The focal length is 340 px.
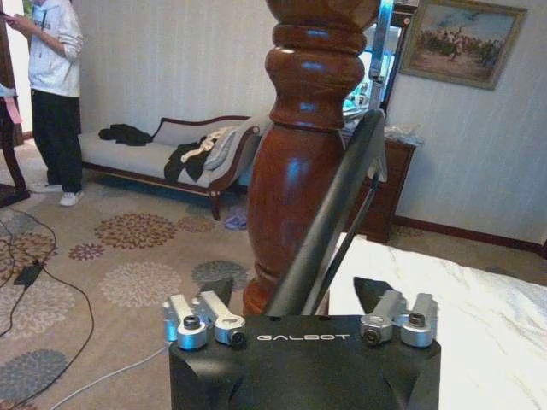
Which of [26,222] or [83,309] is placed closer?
[83,309]

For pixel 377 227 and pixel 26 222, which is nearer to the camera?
pixel 26 222

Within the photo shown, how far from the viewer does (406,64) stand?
290.2 cm

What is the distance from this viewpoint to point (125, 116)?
3.487m

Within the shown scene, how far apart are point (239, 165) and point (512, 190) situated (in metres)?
2.565

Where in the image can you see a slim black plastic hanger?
(342, 206)

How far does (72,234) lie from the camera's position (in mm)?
2348

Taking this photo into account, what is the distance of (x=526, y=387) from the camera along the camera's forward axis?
89.3 centimetres

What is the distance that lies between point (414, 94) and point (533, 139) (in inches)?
44.64

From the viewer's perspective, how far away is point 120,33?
319.9 cm

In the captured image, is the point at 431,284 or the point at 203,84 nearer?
the point at 431,284

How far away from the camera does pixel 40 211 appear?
2559mm

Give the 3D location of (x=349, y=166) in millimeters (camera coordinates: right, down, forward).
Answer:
(46, -27, 211)

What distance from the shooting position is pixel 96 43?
10.725 ft

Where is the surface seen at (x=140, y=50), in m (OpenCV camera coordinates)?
(-1.296, -1.532, 3.228)

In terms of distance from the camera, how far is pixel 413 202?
333.7 centimetres

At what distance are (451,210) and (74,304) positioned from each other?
323.5 centimetres

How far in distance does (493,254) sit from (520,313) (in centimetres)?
223.3
